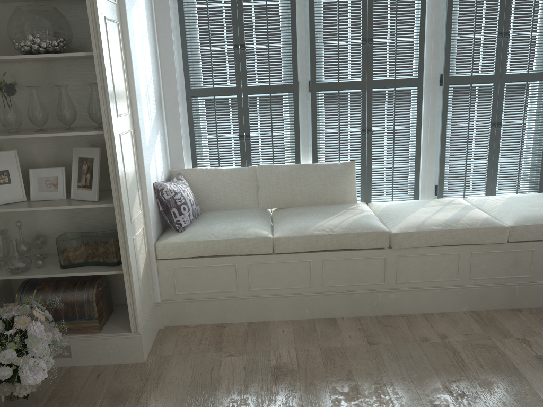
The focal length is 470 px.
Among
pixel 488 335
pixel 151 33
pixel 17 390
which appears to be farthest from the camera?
pixel 151 33

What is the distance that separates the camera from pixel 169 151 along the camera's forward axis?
12.2 feet

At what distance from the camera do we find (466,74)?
366cm

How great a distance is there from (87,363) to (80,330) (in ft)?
0.69

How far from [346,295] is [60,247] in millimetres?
1859

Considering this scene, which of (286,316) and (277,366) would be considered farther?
(286,316)

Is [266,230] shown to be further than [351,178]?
No

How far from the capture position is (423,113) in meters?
3.72

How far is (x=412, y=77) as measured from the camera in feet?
11.8

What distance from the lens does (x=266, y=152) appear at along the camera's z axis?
373 cm

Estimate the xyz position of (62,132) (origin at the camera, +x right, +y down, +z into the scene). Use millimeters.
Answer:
(-1149, -392, 2583)

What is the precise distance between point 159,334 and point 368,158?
6.72 feet

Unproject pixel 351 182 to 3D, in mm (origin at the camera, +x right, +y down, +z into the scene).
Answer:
(629, -164, 3681)

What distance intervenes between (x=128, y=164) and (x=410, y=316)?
83.3 inches

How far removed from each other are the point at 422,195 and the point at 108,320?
102 inches

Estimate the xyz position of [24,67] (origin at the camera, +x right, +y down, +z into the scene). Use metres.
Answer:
(-1.45, -0.80, 2.76)

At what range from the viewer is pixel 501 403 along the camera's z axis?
2360 mm

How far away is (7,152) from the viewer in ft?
9.06

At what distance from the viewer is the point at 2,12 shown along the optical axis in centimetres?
268

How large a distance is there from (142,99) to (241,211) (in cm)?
111

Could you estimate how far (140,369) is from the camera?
2775 millimetres

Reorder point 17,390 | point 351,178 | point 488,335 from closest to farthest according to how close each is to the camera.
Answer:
point 17,390, point 488,335, point 351,178
